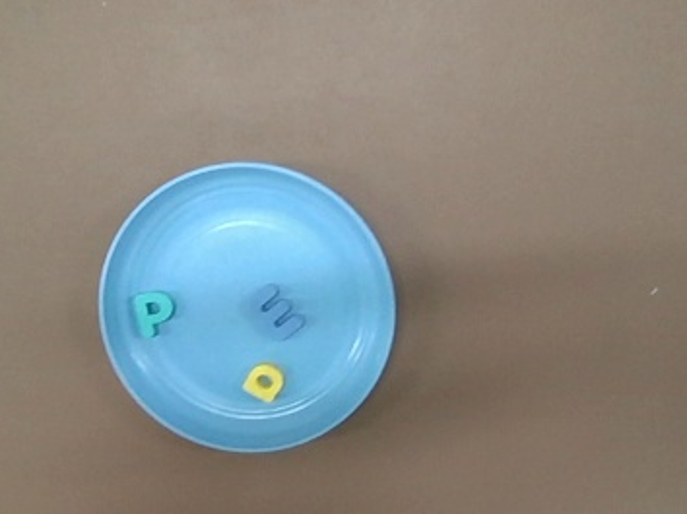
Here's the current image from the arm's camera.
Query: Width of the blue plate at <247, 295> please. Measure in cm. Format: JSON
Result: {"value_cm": 19.7}
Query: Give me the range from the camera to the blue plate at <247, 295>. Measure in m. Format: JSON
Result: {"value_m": 0.518}
